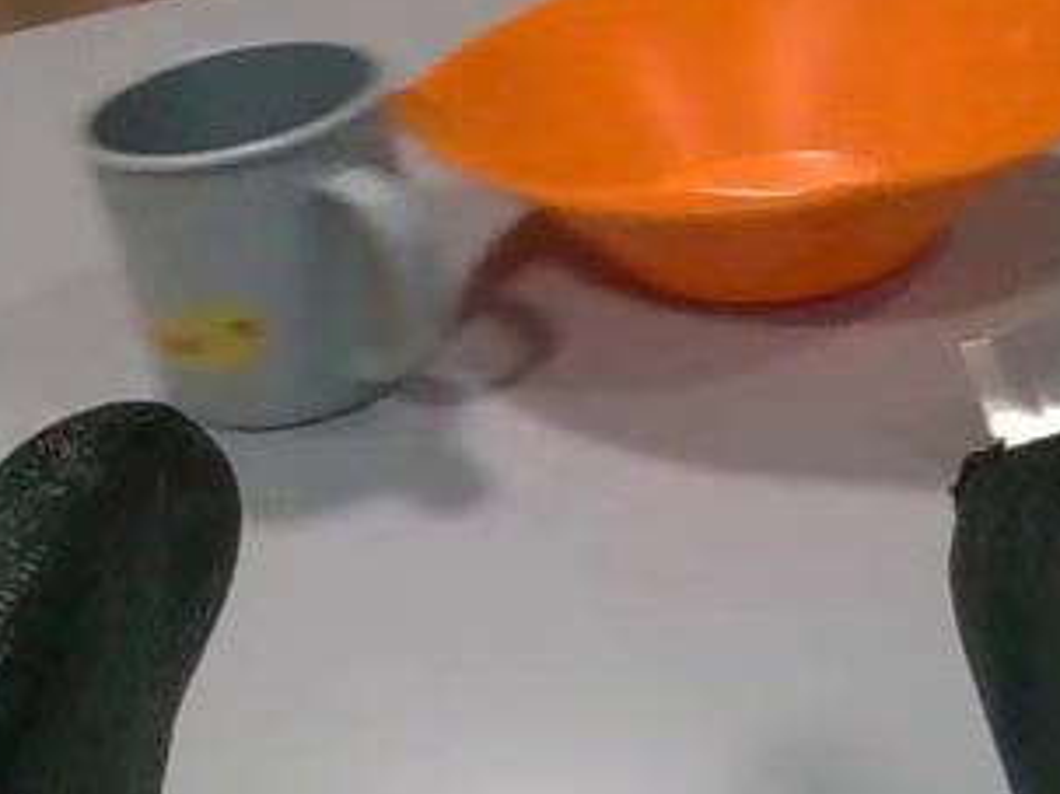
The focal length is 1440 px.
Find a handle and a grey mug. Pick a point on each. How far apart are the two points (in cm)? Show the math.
Handle: pixel (372, 197), depth ≈ 32.4 cm
Grey mug: pixel (278, 250), depth ≈ 33.0 cm
Offset across the image ≈ 2.5 cm
Depth offset = 33.0 − 32.4 = 0.6 cm
Straight-line distance = √(offset across the image² + depth offset²) = √(2.5² + 0.6²) = 2.6 cm
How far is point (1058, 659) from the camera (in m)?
0.087
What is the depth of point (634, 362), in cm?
36.9
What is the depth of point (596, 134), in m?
0.427
